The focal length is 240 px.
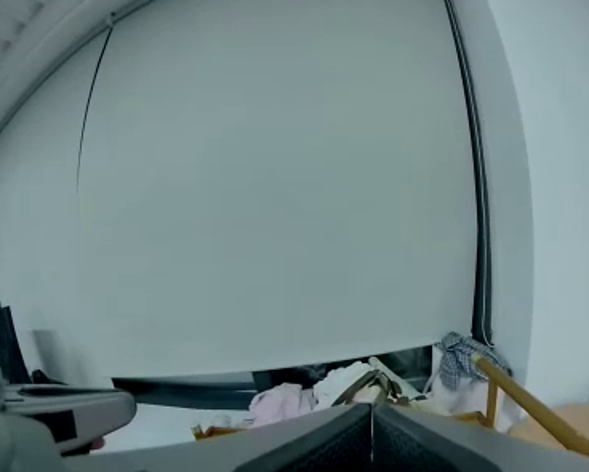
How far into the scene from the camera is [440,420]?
64 mm

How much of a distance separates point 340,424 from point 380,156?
84.0 cm

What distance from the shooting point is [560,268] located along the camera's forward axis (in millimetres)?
408

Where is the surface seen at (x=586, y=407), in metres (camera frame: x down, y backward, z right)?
(0.530, -0.274, 0.930)

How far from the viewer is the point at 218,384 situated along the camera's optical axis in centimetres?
112.0

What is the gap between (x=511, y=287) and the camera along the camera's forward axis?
536 millimetres

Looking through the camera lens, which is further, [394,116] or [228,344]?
[228,344]

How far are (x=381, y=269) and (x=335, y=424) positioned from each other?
76.3 cm

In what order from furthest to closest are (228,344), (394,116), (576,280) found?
(228,344) > (394,116) > (576,280)

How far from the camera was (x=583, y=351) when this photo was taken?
35.3 centimetres

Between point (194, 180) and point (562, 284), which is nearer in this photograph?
point (562, 284)

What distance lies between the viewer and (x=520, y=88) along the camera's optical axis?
1.545 ft

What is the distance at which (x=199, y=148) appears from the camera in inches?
35.57

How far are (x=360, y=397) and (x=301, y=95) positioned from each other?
102.9 cm

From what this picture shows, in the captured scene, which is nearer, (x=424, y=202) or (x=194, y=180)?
(x=424, y=202)

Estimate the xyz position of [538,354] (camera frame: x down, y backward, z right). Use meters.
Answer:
(0.318, -0.402, 0.688)

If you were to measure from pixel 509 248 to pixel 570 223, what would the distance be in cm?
20.5

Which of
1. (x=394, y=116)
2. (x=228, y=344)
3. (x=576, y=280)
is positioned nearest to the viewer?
(x=576, y=280)

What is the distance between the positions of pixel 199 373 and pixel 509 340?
3.850 feet

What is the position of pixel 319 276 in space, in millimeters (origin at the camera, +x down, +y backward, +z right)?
(134, -820, 81)

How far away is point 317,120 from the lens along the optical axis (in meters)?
0.832

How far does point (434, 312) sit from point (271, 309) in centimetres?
60.2

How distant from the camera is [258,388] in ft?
2.873
